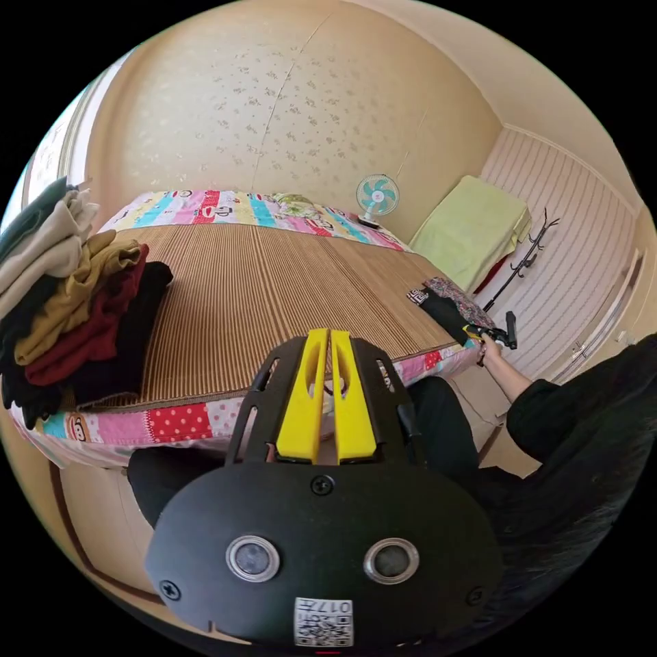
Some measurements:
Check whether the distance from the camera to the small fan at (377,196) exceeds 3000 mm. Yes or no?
no
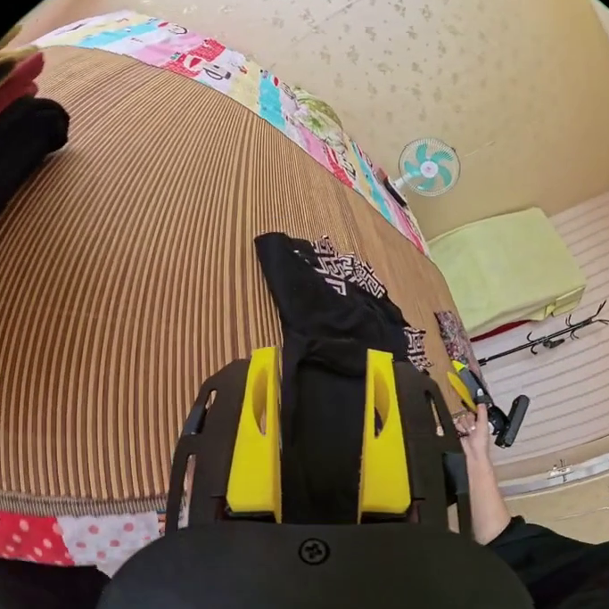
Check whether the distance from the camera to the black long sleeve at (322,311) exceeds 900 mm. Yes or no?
no
